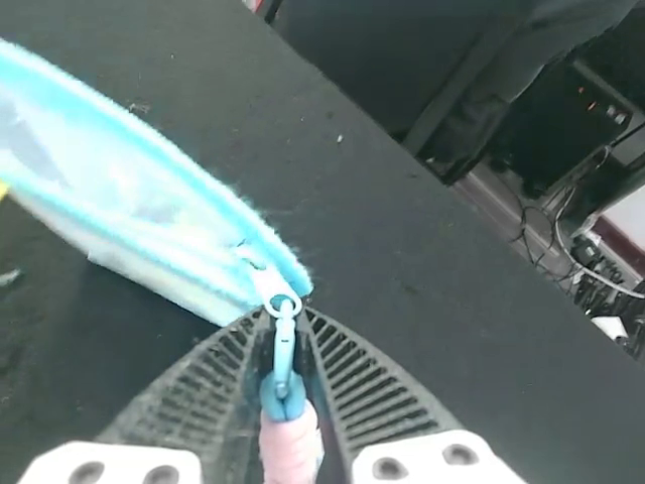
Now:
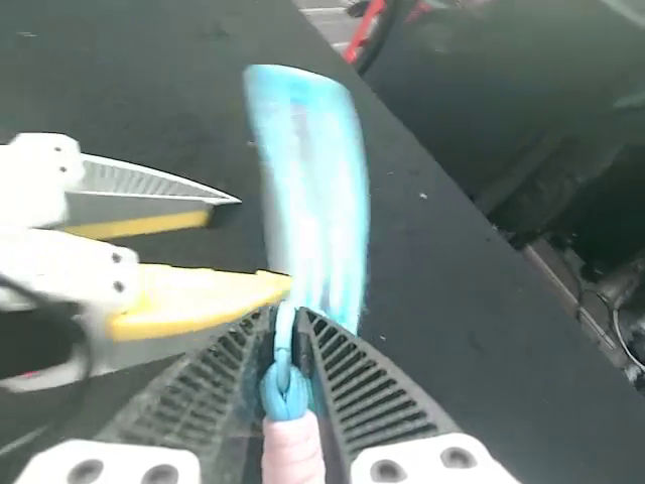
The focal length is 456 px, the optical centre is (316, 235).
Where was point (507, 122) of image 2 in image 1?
[428, 47]
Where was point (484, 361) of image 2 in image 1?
[421, 304]
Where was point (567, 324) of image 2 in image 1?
[502, 250]
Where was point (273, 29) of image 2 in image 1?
out of view
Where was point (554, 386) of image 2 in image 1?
[495, 316]
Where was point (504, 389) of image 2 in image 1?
[444, 329]
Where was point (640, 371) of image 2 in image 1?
[584, 274]
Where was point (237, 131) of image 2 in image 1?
[116, 94]
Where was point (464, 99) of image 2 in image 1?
[381, 28]
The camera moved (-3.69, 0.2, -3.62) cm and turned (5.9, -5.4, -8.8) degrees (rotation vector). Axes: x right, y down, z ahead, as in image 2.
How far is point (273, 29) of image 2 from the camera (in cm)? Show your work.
Match in image 1: out of view, so can't triangulate
Depth ≈ 56.6 cm
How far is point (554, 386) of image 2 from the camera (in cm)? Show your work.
Match in image 1: (495, 316)
Lens distortion: small
With the camera's turn undone = (495, 316) rotated by (-5.9, 5.4, 8.8) degrees = (533, 402)
Shift in x = 533 - 554 = -21 px
Pixels from centre = 533 - 316 = 217 px
Depth = (focal length × move right - pixels from centre × move ahead) / shift = (456 × (-3.69) - 217 × (-3.62)) / (-21) = (-1682.64 - (-785.54)) / (-21) = -897.1 / (-21) = 42.7 cm
